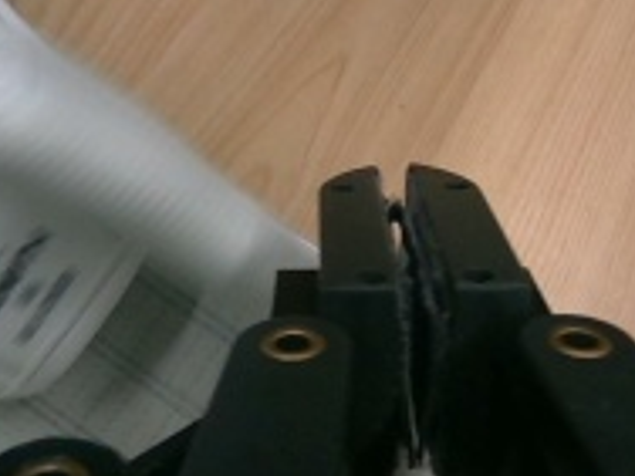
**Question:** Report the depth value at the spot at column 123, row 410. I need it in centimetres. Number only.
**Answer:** 19.4

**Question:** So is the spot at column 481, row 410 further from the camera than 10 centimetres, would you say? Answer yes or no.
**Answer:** no

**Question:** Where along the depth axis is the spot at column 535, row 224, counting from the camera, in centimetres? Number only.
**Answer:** 23.0

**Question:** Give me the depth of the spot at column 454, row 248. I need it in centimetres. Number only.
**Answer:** 9.1

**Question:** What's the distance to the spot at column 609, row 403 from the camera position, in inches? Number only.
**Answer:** 2.6

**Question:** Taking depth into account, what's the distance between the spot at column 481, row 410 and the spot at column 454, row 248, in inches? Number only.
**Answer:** 0.8

